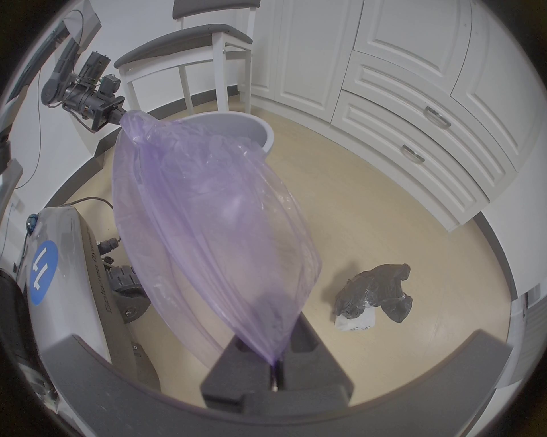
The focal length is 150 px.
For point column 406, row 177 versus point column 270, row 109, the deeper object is point column 270, row 109.
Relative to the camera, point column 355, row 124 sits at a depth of 0.547 metres.
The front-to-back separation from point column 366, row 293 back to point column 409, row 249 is 0.176 metres.
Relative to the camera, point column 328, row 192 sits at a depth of 0.480 metres.
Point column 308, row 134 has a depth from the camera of 0.709 metres.
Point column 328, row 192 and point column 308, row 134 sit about 0.424 metres from each other.
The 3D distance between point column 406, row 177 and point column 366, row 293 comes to 0.613 metres.
